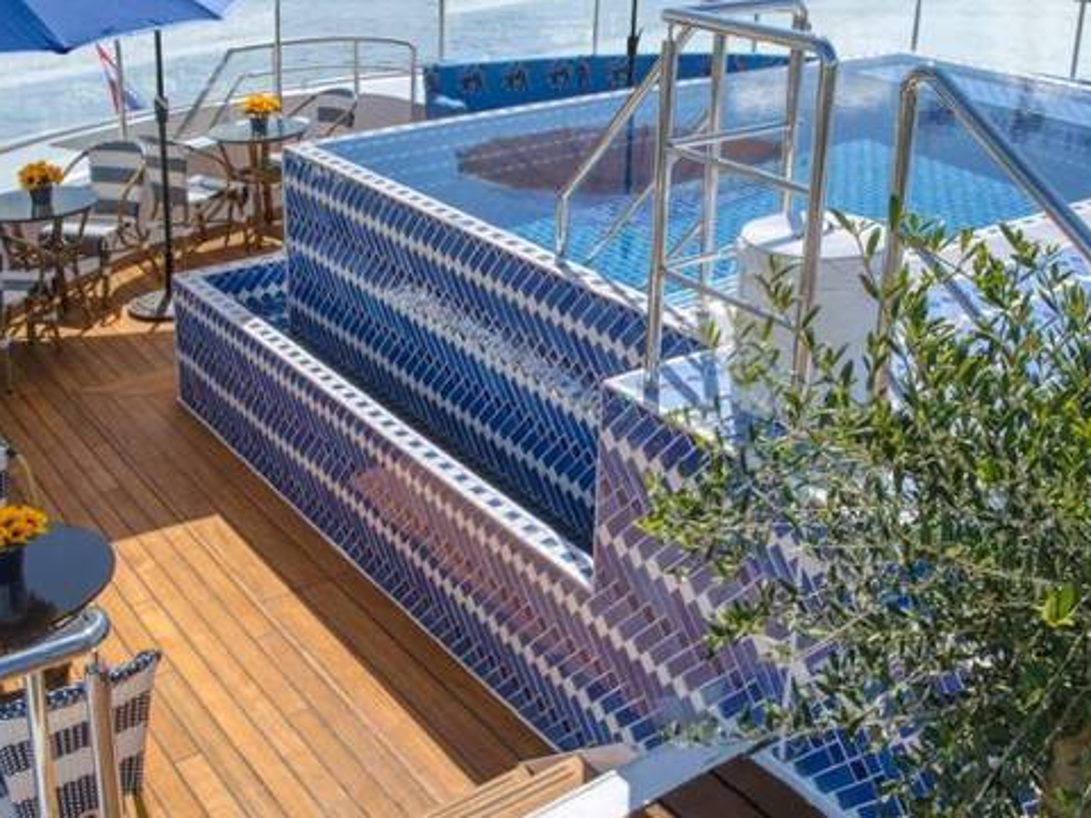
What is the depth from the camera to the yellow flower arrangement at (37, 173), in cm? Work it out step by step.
Edge pixels: (17, 177), (63, 170)
Actual size parallel to the image plane ≈ 19.8 cm
Apparent size = √((63 − 17)² + (177 − 170)²) = 47 px
Focal length ≈ 1460 px
Depth = focal length × actual size / apparent size = 1460 × 19.8 / 47 = 615.1 cm
